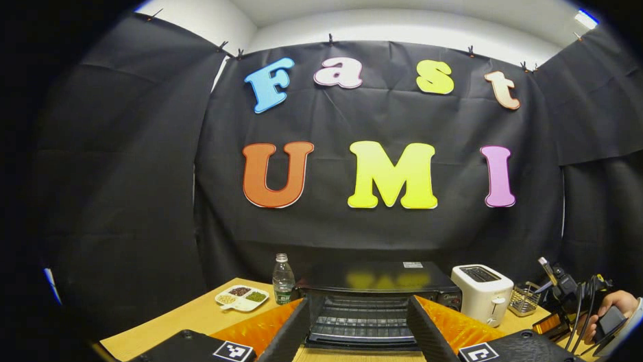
Operator: How far would I have to move to get from pixel (216, 264) to pixel (378, 104) in a straight line (millimetres)? Use a full sentence.
Robot: From pixel (216, 264) to pixel (378, 104) it is 1018 millimetres.
Operator: From the camera's viewpoint, is pixel (508, 323) closer in than pixel (408, 246)? Return a boolean.
Robot: true
Operator: which one is more distant pixel (351, 315) or pixel (216, 264)
Use a full sentence.
Robot: From the camera's viewpoint, the farther of pixel (351, 315) and pixel (216, 264) is pixel (216, 264).
Operator: Camera distance of pixel (314, 68) (millimetres)? Use a full sentence.
Robot: As far as I can tell, pixel (314, 68) is 913 millimetres from the camera.
Operator: How much distance lies between pixel (408, 246) and pixel (373, 122), point to point (millimetres)? Use a full sentence.
Robot: Between pixel (408, 246) and pixel (373, 122), the distance is 554 millimetres.
Operator: Does pixel (378, 104) lie beyond 1300 millimetres of the camera? Return a boolean.
Robot: false
